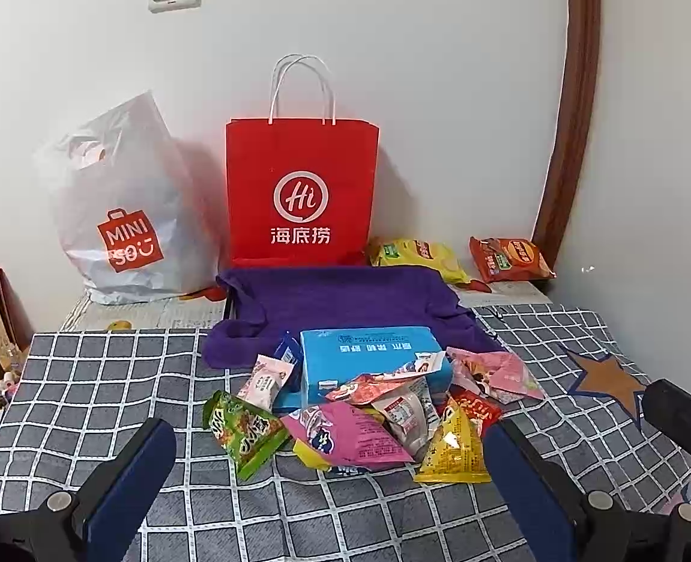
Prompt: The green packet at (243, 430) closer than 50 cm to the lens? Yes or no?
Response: yes

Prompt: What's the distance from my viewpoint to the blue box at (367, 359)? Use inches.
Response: About 14.7 in.

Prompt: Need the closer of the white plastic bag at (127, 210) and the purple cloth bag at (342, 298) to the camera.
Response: I'd say the white plastic bag.

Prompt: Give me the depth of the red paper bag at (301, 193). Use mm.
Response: That's 563 mm.

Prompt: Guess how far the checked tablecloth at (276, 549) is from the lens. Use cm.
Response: Around 22.6 cm.

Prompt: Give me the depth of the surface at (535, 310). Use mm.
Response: 609 mm from the camera.

